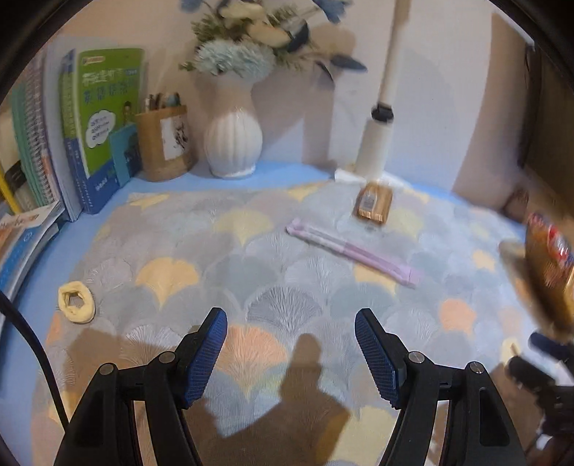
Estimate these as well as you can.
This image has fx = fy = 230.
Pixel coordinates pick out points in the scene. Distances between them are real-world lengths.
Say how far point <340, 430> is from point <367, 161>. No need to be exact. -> About 35 centimetres.
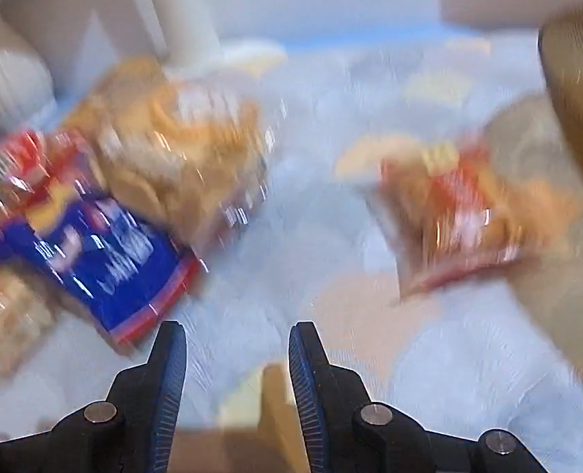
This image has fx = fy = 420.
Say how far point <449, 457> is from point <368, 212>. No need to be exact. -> About 14 centimetres.
